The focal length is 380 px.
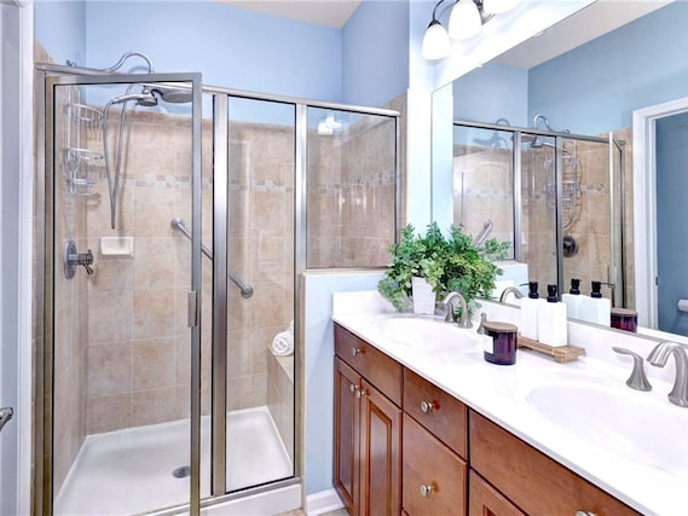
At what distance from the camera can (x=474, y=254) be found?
166 cm

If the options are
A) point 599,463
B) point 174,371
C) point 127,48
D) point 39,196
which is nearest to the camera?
point 599,463

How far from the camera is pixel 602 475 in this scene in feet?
1.96

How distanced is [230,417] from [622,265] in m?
1.69

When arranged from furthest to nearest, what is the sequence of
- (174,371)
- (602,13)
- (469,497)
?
(174,371) > (602,13) > (469,497)

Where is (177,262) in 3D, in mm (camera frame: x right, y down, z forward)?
(-711, 20, 1605)

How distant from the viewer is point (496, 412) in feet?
2.64

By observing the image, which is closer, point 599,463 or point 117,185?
point 599,463

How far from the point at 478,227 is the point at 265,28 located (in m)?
1.97

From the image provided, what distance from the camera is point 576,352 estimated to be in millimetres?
1152

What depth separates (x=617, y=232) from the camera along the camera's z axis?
1.17 meters

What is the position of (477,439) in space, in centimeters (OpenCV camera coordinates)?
(30, 42, 87)

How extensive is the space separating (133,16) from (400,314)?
91.1 inches

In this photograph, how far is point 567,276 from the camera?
1343 millimetres

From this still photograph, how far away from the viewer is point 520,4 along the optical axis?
1.46 meters

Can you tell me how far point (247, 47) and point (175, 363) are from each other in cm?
204

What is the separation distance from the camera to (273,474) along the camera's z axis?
1.80 meters

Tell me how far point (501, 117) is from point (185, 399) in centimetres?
182

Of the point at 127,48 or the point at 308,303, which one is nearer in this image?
the point at 308,303

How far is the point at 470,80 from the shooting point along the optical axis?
1745mm

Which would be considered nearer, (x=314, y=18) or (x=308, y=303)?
(x=308, y=303)

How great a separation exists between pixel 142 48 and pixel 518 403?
2649 mm

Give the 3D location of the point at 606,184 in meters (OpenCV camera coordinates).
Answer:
(0.82, -0.23, 1.19)
